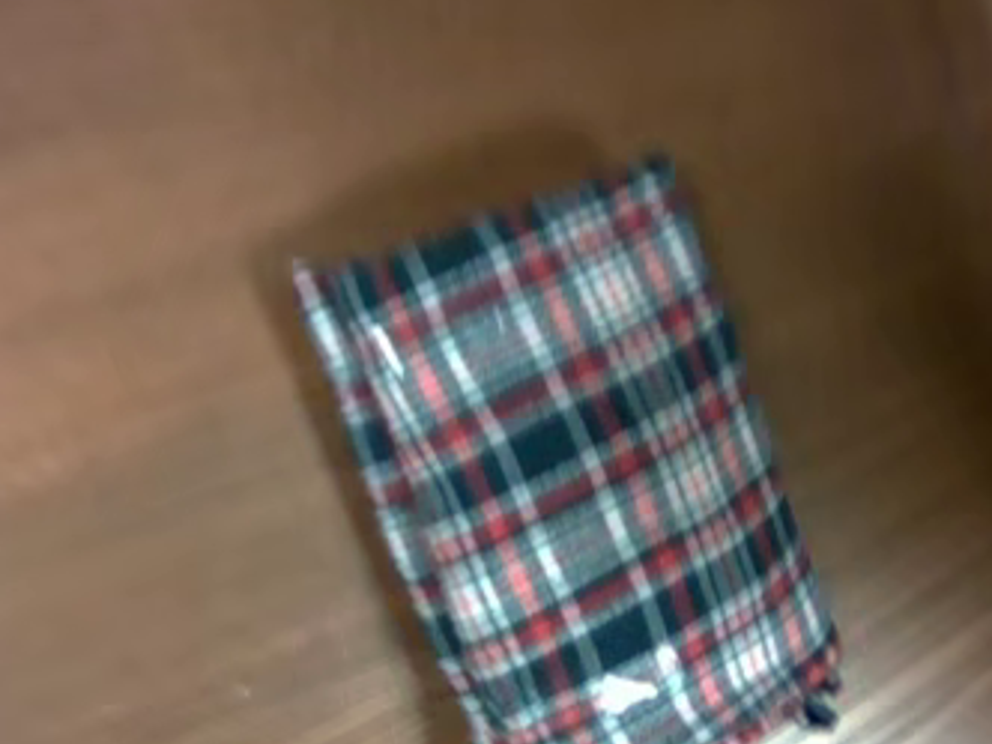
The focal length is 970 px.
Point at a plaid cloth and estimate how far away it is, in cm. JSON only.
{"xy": [527, 342], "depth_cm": 32.6}
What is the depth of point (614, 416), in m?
0.337
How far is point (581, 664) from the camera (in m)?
0.339
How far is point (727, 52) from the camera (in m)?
0.408
